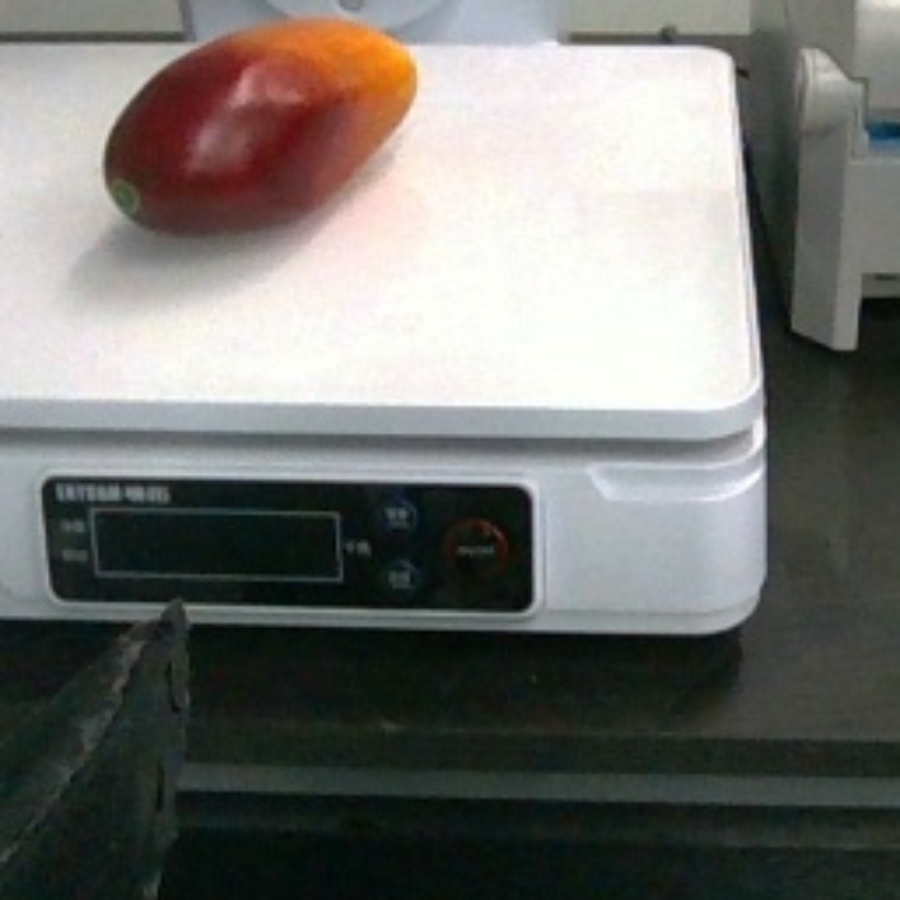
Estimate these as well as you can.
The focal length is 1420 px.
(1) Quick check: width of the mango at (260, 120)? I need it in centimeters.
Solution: 6.0cm.
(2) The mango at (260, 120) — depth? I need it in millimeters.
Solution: 420mm.
